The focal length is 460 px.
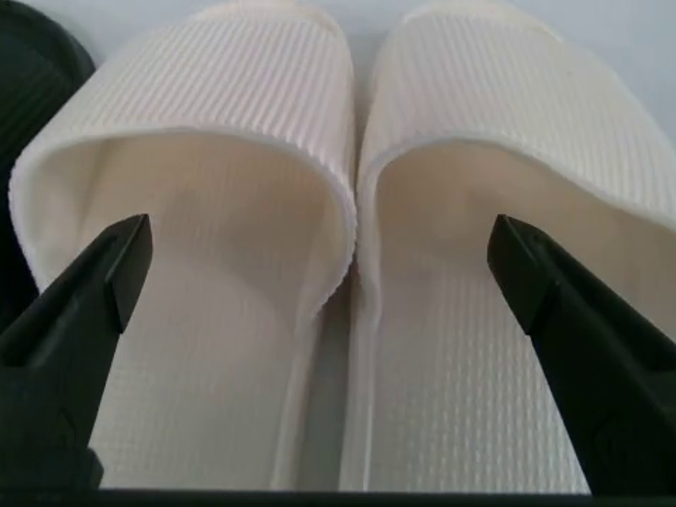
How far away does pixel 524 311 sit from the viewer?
11.3 centimetres

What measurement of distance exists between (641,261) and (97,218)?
171 mm

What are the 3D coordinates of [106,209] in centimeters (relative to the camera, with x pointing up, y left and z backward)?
(1.5, 8.0, -15.2)

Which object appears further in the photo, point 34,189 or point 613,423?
point 34,189

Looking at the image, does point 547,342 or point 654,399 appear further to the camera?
point 547,342

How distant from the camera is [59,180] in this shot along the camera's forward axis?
128mm

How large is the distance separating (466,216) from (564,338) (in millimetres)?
75

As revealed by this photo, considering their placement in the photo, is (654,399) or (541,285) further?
(541,285)

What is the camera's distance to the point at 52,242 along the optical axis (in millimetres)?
130

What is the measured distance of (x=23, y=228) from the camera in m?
0.12

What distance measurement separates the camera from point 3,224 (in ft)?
0.40

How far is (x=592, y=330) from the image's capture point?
0.297 feet

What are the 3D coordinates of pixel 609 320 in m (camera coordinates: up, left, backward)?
(-0.013, -0.051, -0.092)

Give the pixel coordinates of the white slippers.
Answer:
[265,282]

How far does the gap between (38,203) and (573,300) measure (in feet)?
0.44

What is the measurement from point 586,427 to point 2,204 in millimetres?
152

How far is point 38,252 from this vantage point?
0.403ft

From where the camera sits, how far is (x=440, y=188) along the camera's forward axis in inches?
6.67
